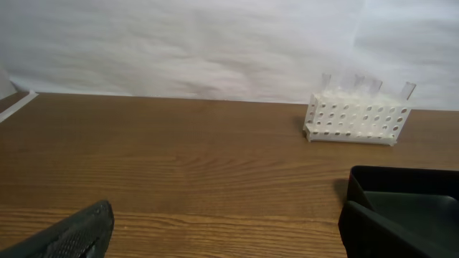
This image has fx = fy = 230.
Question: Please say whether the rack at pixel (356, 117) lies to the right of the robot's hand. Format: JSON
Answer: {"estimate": true}

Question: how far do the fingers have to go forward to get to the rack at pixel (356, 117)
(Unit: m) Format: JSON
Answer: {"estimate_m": 0.339}

